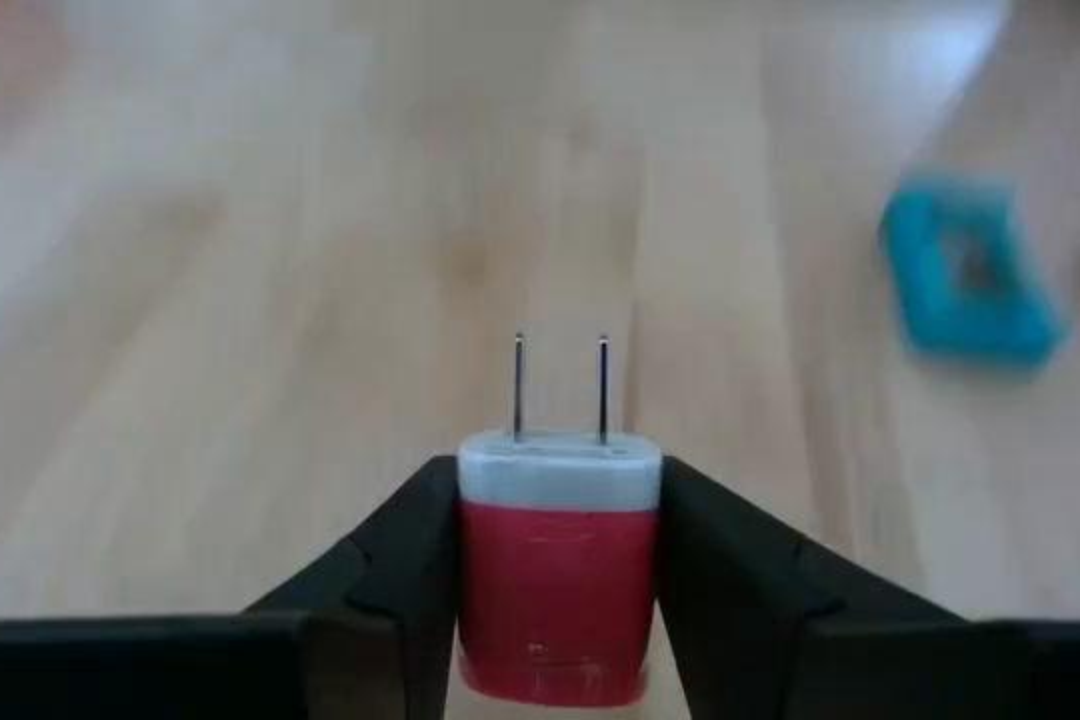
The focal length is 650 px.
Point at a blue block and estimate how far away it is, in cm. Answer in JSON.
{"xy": [979, 317], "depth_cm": 17.9}
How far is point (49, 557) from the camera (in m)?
0.145
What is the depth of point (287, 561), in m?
0.146
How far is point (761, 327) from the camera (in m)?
0.194
